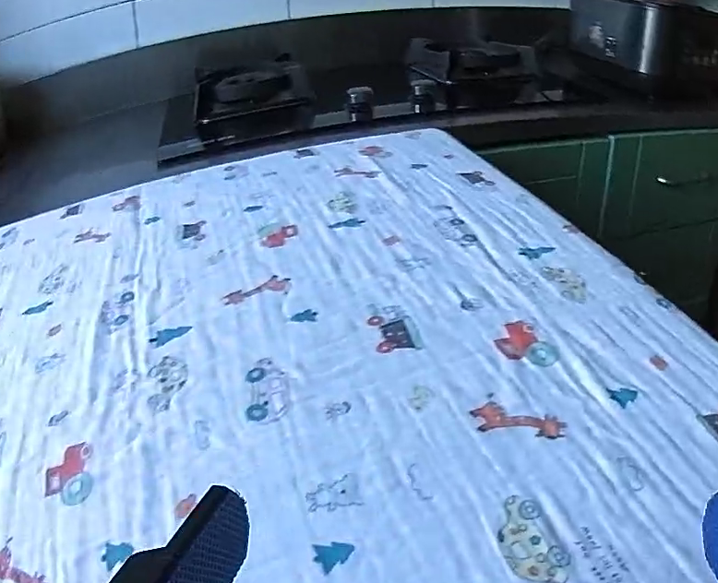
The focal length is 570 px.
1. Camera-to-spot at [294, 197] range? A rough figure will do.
approximately 56 cm
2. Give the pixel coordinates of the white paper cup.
This image doesn't seem to have a white paper cup in it.
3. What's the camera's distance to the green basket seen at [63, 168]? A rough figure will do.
I don't see the green basket anywhere in the frame.
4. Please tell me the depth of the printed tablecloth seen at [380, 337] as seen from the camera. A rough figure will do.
approximately 36 cm
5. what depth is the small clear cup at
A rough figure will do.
I can't find the small clear cup in this picture.
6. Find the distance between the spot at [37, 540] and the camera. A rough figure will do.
approximately 25 cm
